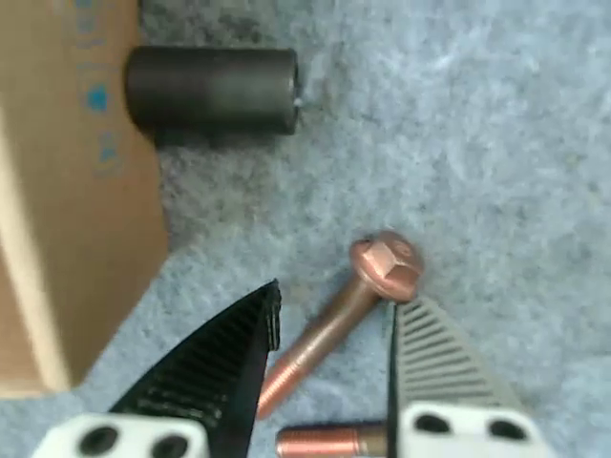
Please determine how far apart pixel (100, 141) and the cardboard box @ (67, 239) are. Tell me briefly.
Estimated: 2.1 cm.
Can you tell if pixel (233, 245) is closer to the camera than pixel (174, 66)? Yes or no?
no
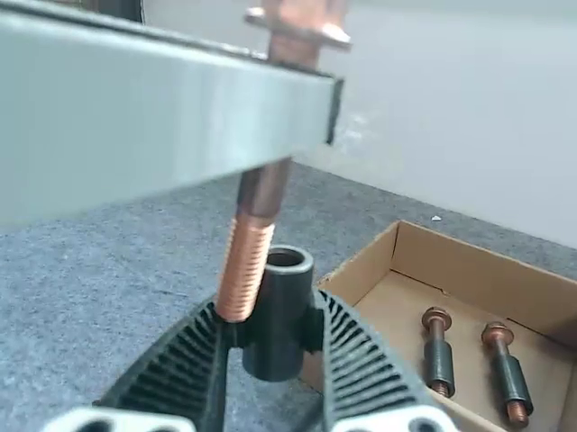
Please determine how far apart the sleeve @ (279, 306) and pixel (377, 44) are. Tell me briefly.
Estimated: 42.0 cm.
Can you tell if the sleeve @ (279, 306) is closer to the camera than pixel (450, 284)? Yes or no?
yes
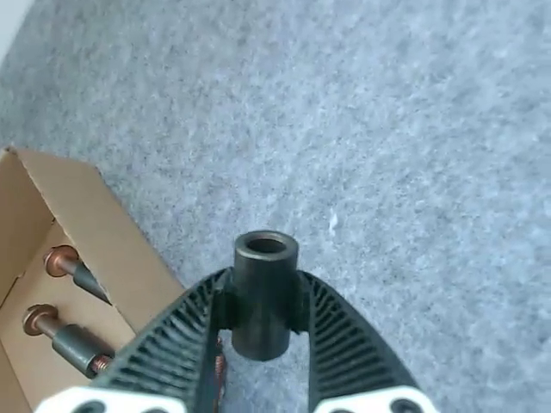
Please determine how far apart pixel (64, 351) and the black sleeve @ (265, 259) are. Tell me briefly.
Estimated: 18.4 cm.
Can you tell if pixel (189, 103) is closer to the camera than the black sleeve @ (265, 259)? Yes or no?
no
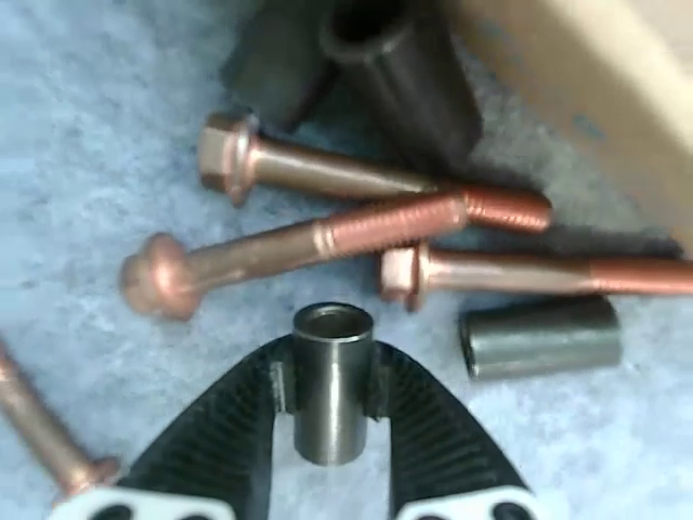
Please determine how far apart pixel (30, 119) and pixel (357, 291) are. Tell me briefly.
Estimated: 8.3 cm.
